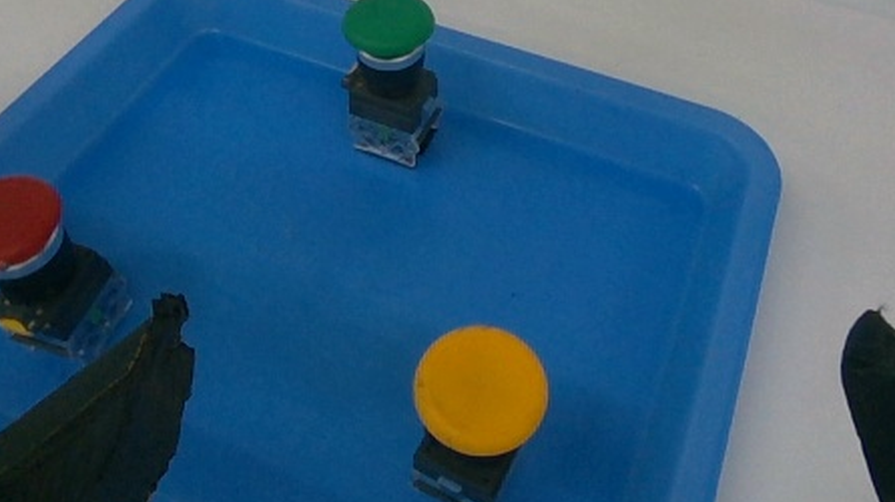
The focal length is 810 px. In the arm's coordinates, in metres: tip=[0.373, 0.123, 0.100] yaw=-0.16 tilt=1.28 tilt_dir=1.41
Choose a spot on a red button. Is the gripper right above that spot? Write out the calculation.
Red button: at (1, 225)
Spot straight below the gripper: below the picture
Error right in the picture ~ -0.159 m
Error up in the picture ~ 0.112 m
Picture right, in the arm's axes = (cos(yaw), sin(yaw)) = (cos(-0.16), sin(-0.16)) = (0.987, -0.159)
Picture up, in the arm's axes = (-sin(yaw), cos(yaw)) = (0.159, 0.987)
Move = error right * picture right + error up * picture up = -0.159 * (0.987, -0.159) + 0.112 * (0.159, 0.987) = (-0.139, 0.136) m
New position = tip + move = (0.373, 0.123) + (-0.139, 0.136) = (0.234, 0.259) m
Length of the move = sqrt((-0.139)**2 + 0.136**2) = 0.194 m
Lined up (within 0.02 m)? 0.194 >= 0.02, so no
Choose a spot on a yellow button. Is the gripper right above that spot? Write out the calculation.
Yellow button: at (480, 390)
Spot straight below the gripper: below the picture
Error right in the picture ~ 0.000 m
Error up in the picture ~ 0.058 m
Picture right, in the arm's axes = (cos(yaw), sin(yaw)) = (cos(-0.16), sin(-0.16)) = (0.987, -0.159)
Picture up, in the arm's axes = (-sin(yaw), cos(yaw)) = (0.159, 0.987)
Move = error right * picture right + error up * picture up = 0.000 * (0.987, -0.159) + 0.058 * (0.159, 0.987) = (0.009, 0.057) m
New position = tip + move = (0.373, 0.123) + (0.009, 0.057) = (0.382, 0.180) m
Length of the move = sqrt(0.009**2 + 0.057**2) = 0.058 m
Lined up (within 0.02 m)? 0.058 >= 0.02, so no
